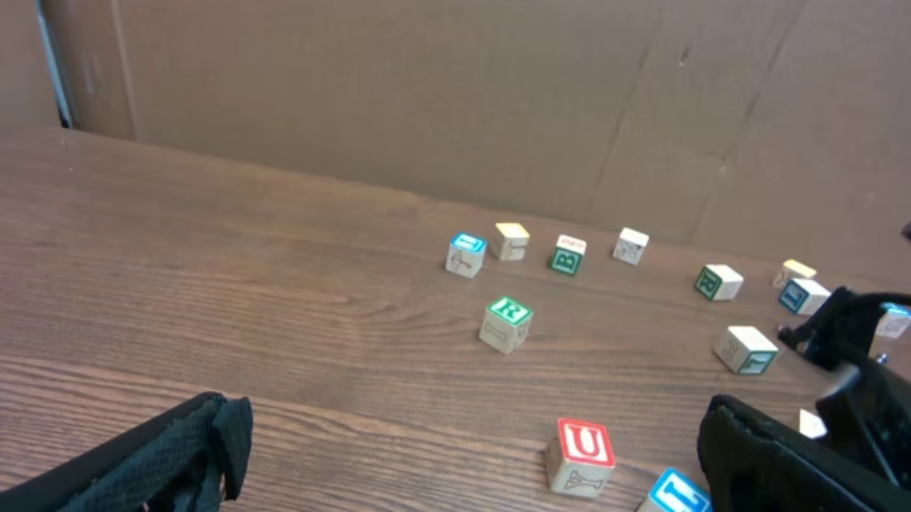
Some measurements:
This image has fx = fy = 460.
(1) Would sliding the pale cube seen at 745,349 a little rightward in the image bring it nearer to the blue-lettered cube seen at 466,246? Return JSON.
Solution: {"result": "no"}
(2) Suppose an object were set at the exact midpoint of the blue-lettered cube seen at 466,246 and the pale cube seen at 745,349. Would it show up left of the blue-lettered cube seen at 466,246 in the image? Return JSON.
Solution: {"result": "no"}
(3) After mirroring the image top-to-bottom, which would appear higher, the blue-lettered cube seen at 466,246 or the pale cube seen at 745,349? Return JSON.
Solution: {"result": "the pale cube"}
